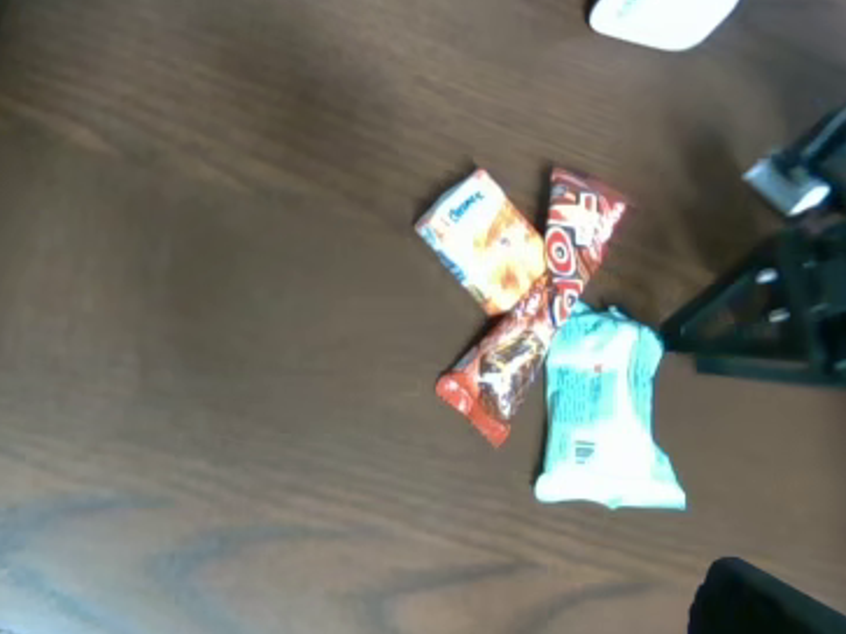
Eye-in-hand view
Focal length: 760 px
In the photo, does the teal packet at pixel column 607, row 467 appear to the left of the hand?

Nope

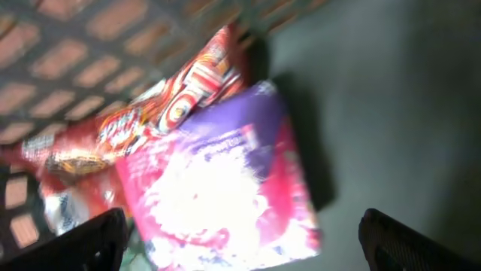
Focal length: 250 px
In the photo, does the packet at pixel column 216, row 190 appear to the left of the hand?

Yep

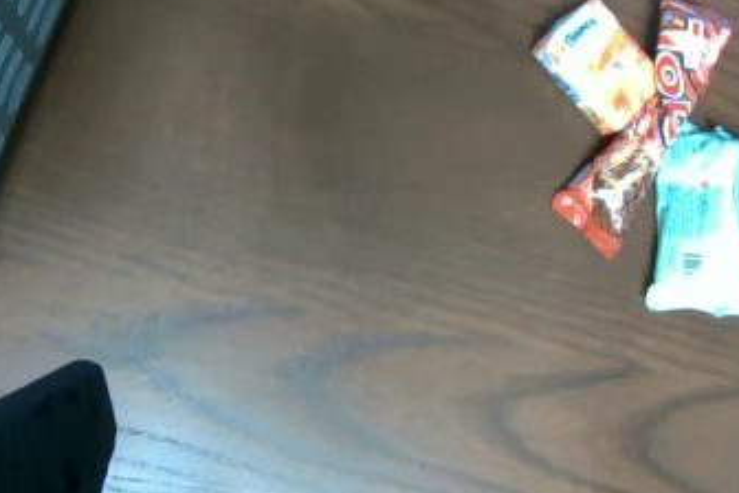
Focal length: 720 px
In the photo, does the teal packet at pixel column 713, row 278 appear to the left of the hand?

Nope

